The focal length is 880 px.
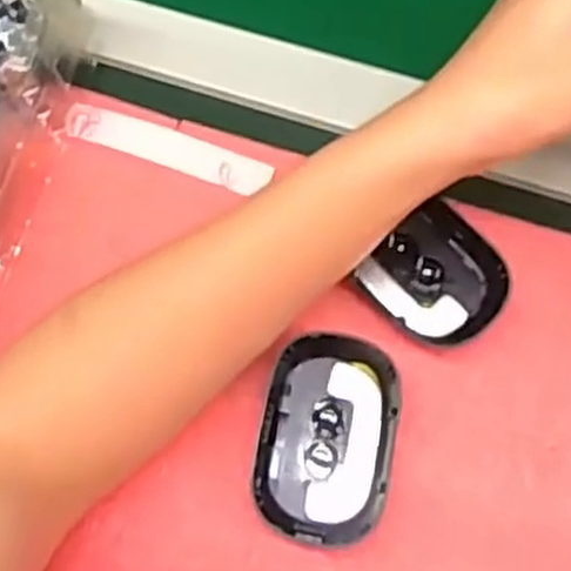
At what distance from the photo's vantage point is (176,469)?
41.6 cm

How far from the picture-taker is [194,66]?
0.481 meters

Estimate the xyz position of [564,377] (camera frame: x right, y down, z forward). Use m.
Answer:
(0.126, 0.040, 0.420)

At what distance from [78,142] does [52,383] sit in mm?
161

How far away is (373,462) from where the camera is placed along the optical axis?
0.409 m

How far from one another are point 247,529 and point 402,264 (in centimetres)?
13.9

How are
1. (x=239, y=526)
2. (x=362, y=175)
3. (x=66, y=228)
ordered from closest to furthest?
(x=362, y=175) → (x=239, y=526) → (x=66, y=228)

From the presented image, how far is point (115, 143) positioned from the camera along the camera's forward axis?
46.1 cm

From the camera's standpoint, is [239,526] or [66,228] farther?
[66,228]

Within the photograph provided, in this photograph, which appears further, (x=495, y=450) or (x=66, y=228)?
(x=66, y=228)

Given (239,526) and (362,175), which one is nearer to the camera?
(362,175)

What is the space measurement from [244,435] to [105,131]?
0.569 feet

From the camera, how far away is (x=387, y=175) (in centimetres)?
35.8

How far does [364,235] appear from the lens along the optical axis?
0.369 m

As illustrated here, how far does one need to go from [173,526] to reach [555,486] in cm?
16.9

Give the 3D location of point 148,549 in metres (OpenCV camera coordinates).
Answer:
(-0.061, 0.115, 0.409)

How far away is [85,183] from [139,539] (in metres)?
0.178

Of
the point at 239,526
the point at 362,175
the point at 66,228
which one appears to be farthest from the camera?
the point at 66,228

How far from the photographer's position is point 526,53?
0.342 meters

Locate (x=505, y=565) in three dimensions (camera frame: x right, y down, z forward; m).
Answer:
(0.093, 0.117, 0.405)

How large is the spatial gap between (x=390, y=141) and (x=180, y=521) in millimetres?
193

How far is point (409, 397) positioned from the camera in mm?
421

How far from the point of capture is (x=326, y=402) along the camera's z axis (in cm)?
41.7
